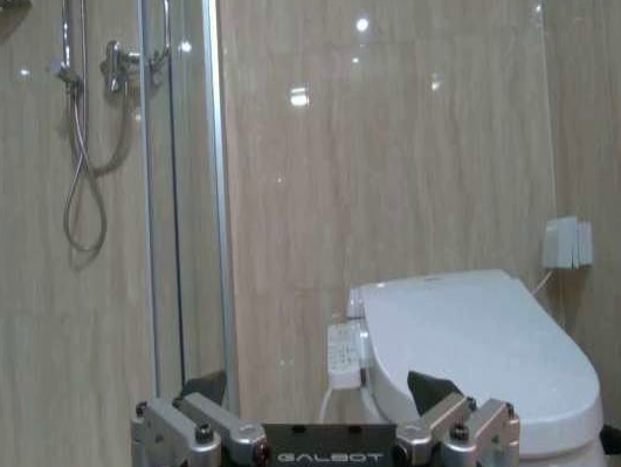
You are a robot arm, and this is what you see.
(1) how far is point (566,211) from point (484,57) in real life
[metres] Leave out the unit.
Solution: 0.44
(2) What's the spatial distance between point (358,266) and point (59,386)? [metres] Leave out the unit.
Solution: 1.02
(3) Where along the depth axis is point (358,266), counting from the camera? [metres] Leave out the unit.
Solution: 1.22
